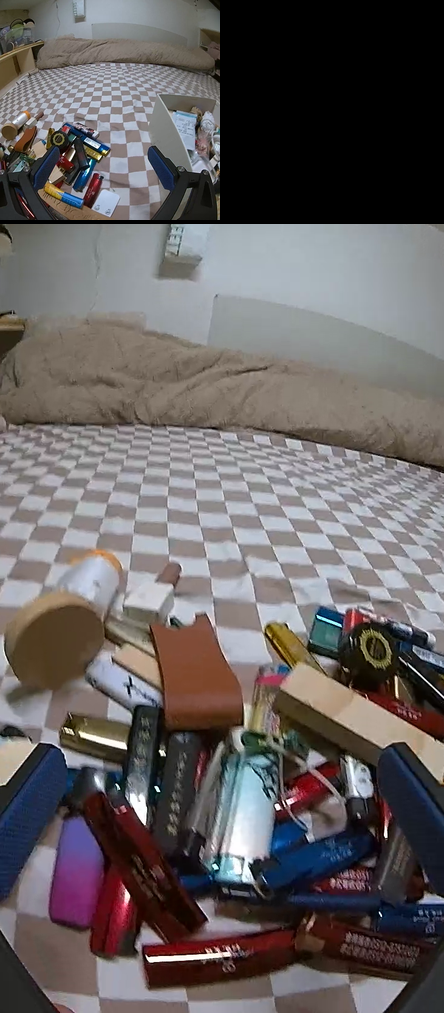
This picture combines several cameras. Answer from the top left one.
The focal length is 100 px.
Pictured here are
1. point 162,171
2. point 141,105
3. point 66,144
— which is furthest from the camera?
point 141,105

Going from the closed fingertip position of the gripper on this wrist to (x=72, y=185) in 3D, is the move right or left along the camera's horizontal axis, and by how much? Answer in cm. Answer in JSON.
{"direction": "left", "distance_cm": 7.1}

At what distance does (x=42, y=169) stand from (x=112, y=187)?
0.154m

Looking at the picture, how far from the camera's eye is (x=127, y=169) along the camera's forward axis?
0.625ft

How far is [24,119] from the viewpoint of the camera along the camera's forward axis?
28.7cm

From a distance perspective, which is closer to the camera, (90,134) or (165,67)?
(90,134)

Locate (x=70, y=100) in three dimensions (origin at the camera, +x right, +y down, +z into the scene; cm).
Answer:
(-16.5, -4.1, 41.3)

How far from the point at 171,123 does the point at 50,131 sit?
0.312m

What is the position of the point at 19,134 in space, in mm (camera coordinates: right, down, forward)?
(-319, 80, 256)

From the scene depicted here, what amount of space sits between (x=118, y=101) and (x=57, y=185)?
32.8 cm

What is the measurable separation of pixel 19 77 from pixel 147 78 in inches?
43.95

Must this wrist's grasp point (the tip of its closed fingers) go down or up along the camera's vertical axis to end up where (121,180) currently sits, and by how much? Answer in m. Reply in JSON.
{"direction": "down", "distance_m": 0.095}

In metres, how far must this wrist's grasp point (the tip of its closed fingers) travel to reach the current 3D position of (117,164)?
0.107

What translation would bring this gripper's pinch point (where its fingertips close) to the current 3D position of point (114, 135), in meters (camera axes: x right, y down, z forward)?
(0.018, 0.020, 0.137)

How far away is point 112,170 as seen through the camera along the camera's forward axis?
0.191 metres

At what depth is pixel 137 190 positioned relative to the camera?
15.3cm

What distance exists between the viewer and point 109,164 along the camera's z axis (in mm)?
203

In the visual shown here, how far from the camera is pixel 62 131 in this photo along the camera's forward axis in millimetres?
235

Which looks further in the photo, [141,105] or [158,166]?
[141,105]

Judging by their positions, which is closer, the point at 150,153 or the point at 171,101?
the point at 150,153

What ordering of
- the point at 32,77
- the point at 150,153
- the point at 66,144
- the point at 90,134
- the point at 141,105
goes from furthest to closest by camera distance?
the point at 32,77 > the point at 141,105 > the point at 90,134 > the point at 66,144 > the point at 150,153

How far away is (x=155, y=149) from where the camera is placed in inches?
3.81

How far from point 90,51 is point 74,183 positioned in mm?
925

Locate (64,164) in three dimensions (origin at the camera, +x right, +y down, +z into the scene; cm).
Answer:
(-9.6, 11.6, 18.6)

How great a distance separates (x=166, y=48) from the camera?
0.704 meters

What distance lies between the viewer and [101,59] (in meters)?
0.812

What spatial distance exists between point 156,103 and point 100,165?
0.184 meters
